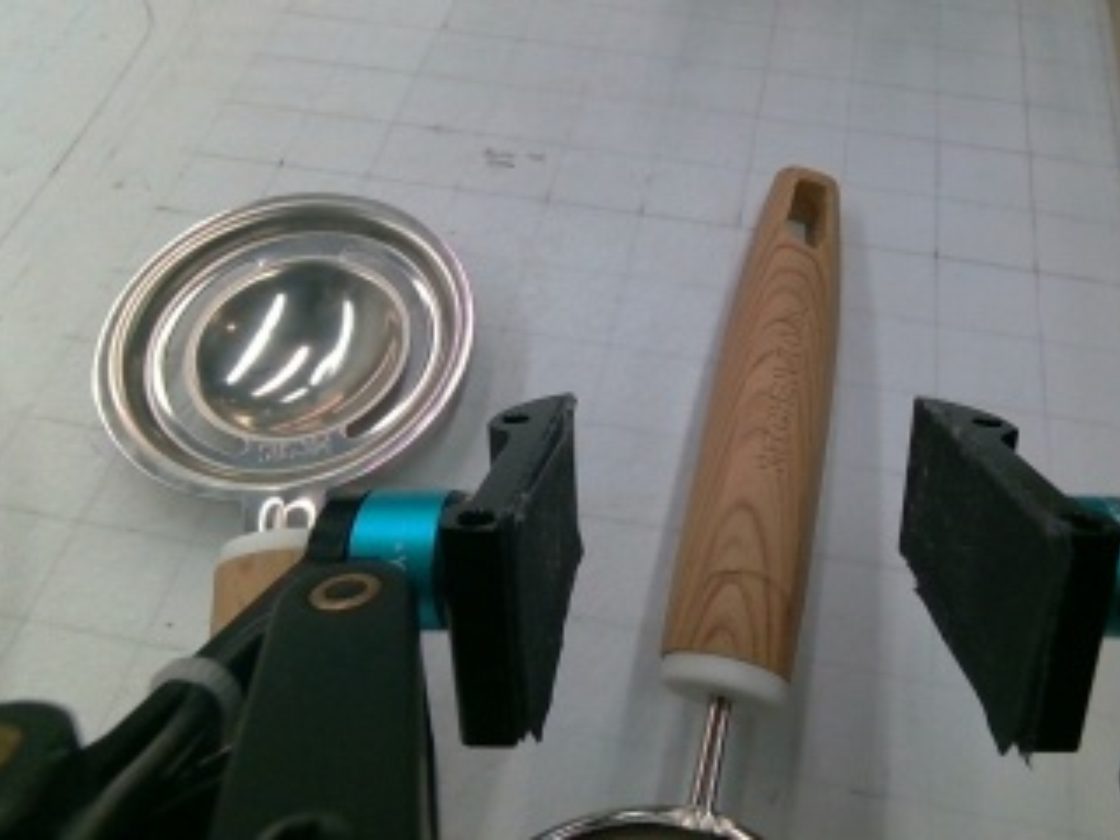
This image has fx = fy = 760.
<question>Before I do anything, I need to know how wide the wooden handle is.</question>
<answer>Approx. 2.1cm.</answer>
<question>Depth reading at the wooden handle?</question>
<answer>Approx. 13.2cm.</answer>
